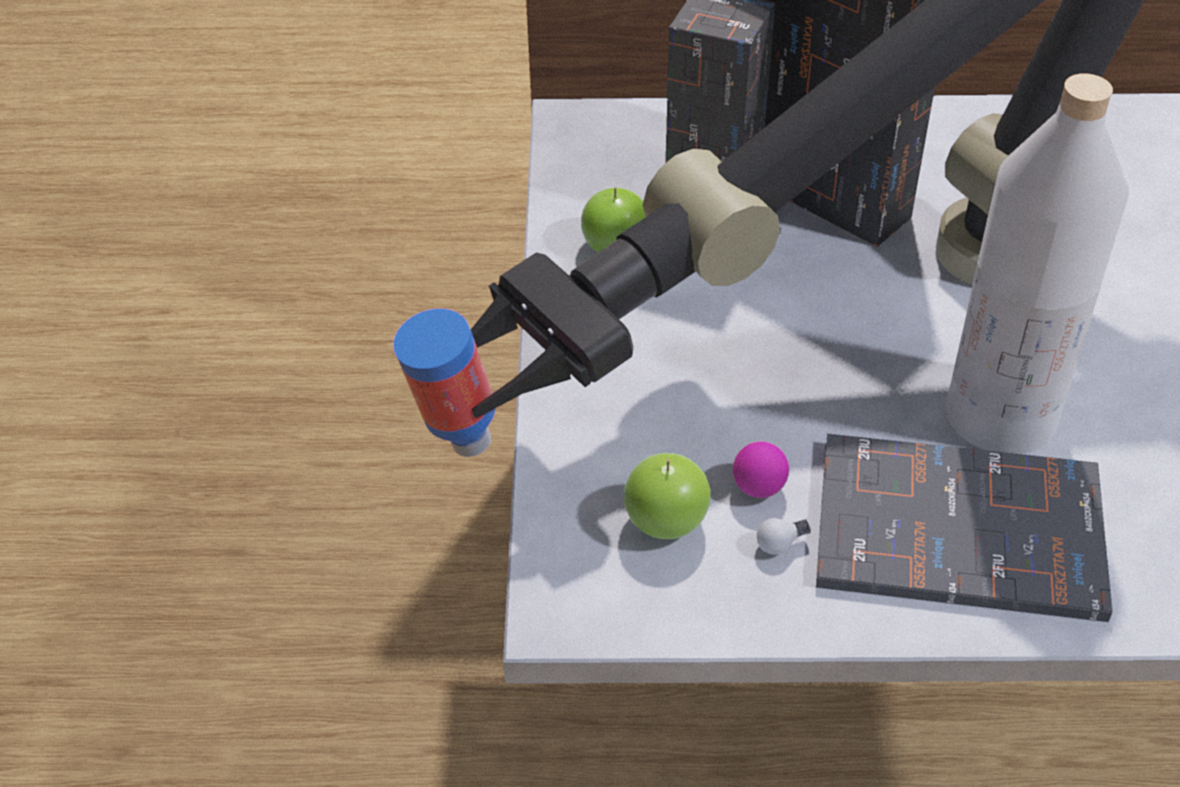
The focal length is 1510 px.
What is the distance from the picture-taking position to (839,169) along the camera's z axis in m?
1.328

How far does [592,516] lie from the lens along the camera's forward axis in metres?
1.141

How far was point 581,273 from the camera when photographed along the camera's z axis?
3.631ft

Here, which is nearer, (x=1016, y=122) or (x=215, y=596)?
(x=1016, y=122)

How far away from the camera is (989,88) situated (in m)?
1.670

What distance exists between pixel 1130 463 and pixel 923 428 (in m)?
0.159

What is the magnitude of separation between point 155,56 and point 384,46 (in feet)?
1.347

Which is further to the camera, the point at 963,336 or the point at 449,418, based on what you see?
the point at 963,336

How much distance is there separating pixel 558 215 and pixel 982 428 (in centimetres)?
44.1

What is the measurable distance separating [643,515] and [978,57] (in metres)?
0.807

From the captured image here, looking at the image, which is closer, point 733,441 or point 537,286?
point 537,286

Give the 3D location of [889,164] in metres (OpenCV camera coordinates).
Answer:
(0.254, -0.194, 1.284)

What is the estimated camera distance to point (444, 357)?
1.031 metres

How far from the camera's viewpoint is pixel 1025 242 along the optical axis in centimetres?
103.5

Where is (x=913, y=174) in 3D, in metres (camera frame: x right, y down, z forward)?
(0.284, -0.192, 1.330)

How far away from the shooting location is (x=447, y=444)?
205.5 cm

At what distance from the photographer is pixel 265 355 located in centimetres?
217.9
